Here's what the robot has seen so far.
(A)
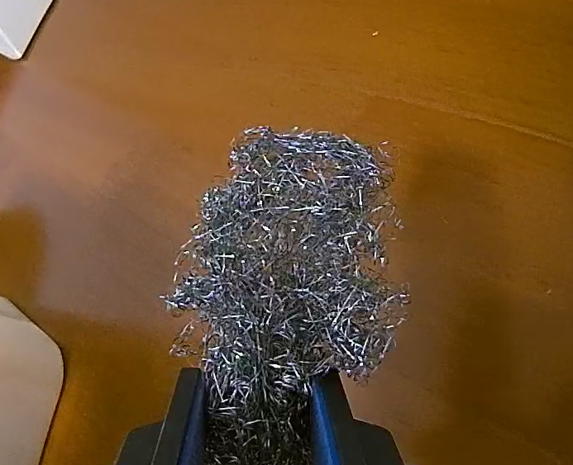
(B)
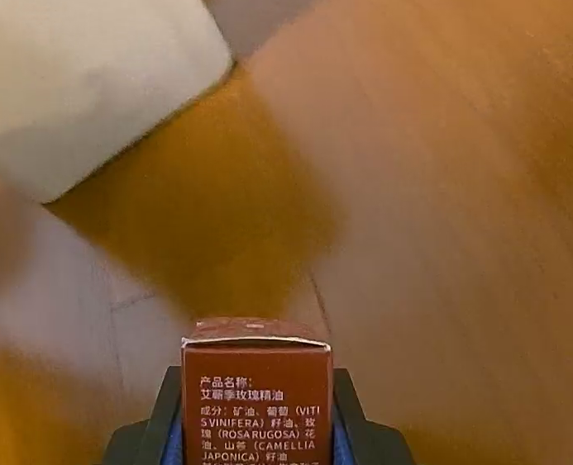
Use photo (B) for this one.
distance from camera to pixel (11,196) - 43.9 cm.
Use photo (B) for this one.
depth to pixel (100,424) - 29.2 cm.
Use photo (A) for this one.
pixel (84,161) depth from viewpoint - 43.8 cm.
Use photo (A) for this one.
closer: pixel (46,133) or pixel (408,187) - Pixel (408,187).
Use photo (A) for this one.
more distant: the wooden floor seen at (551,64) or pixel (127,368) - Pixel (127,368).
